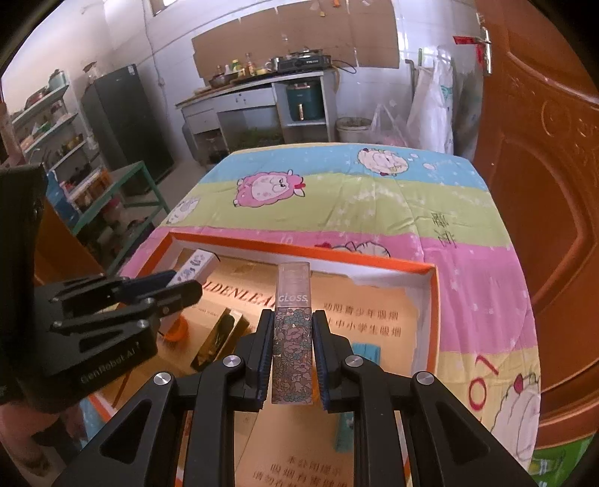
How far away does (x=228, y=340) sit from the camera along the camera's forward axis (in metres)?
0.167

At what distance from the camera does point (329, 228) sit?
0.862ft

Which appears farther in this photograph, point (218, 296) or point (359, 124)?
point (359, 124)

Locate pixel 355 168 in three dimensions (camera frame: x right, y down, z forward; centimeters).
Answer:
(9.6, -14.1, 34.4)

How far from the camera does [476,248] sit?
205 mm

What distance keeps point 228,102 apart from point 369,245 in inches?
64.49

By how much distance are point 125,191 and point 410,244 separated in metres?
2.816

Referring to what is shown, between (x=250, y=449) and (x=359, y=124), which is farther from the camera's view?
(x=359, y=124)

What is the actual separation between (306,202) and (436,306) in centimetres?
21.4

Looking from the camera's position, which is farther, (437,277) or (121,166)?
(121,166)

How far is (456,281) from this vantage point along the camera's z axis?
0.184 m

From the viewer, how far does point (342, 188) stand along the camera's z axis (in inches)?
12.24

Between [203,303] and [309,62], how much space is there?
4.735ft

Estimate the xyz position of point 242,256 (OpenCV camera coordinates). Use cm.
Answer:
(-5.7, 0.0, 24.4)

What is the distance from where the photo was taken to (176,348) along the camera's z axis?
18.6cm

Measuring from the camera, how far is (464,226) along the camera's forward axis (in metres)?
0.228

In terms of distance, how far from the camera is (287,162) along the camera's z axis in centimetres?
40.1
